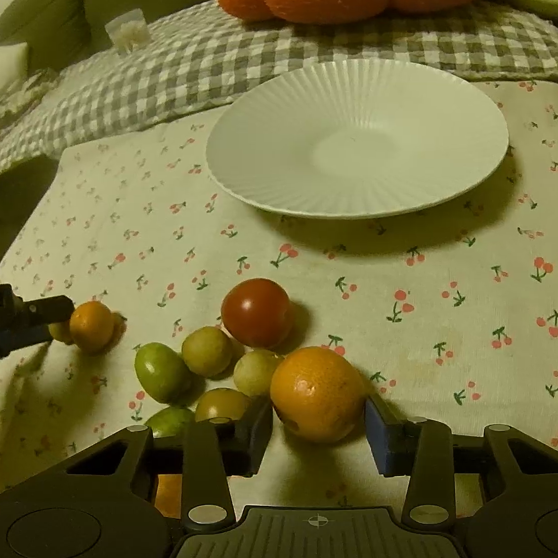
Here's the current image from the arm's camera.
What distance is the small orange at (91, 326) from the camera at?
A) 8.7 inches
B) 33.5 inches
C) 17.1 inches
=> A
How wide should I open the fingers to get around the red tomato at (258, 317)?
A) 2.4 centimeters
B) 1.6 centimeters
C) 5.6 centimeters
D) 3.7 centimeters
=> D
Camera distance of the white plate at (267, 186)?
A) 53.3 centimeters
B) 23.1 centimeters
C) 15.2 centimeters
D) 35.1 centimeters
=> B
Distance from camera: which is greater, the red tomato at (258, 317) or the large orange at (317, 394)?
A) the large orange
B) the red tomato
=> B
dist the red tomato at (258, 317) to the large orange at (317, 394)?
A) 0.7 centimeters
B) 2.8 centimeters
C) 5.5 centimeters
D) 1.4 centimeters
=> C
